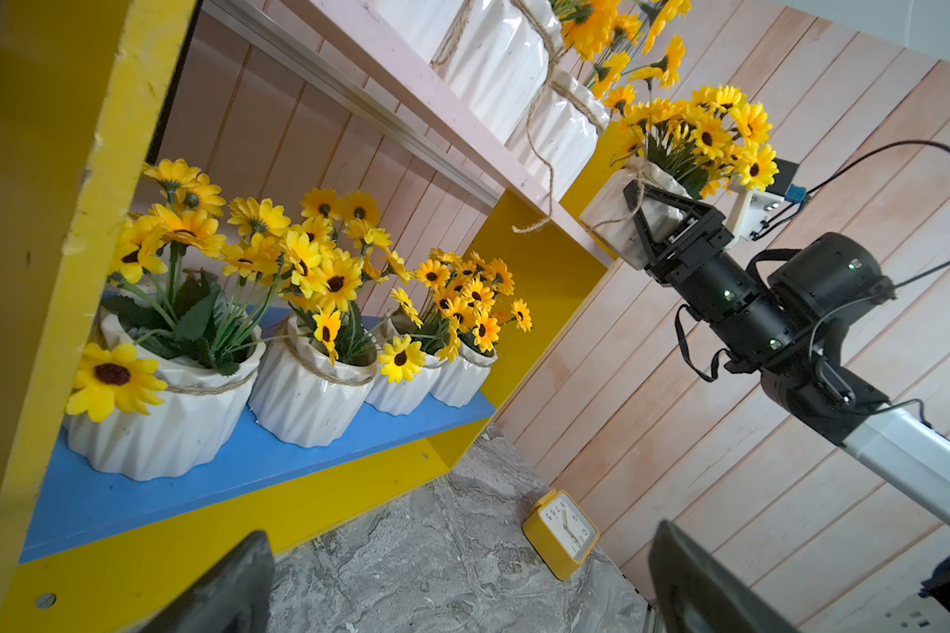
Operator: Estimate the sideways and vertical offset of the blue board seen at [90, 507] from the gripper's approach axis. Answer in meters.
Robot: left by 0.198m / down by 0.085m
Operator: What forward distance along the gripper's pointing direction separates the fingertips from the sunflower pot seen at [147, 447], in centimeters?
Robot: 10.0cm
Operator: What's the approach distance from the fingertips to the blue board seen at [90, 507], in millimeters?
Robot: 78mm
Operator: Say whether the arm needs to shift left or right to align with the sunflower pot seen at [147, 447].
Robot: left
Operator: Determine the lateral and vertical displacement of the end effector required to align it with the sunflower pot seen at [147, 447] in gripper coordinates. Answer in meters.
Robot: left by 0.177m / down by 0.067m
